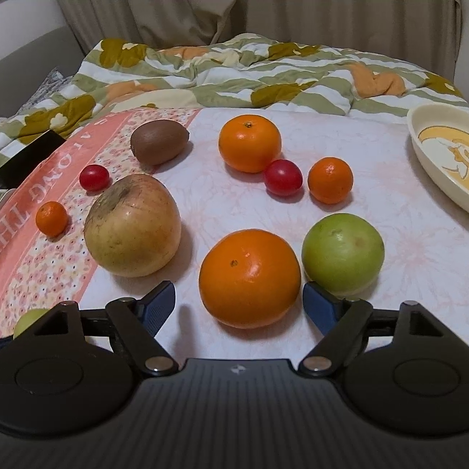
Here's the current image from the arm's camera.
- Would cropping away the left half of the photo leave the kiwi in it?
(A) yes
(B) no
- (B) no
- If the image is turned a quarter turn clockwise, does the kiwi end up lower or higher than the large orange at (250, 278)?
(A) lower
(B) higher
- (B) higher
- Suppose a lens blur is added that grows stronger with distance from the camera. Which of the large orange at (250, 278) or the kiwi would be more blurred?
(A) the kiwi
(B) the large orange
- (A) the kiwi
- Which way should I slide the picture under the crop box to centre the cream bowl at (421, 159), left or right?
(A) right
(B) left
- (B) left
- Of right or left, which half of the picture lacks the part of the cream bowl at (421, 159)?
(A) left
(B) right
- (A) left
